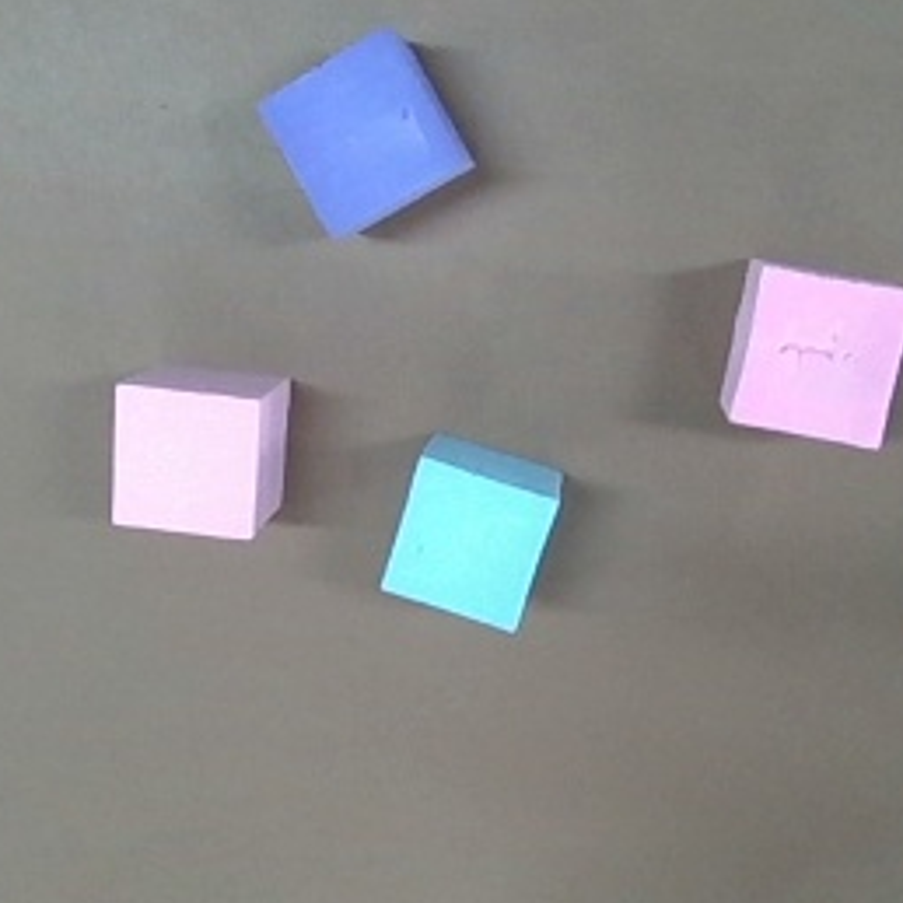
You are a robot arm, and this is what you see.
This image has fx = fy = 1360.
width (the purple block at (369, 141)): 2.5 inches
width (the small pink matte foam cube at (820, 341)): 2.5 inches
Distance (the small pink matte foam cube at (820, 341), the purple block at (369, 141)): 7.5 inches
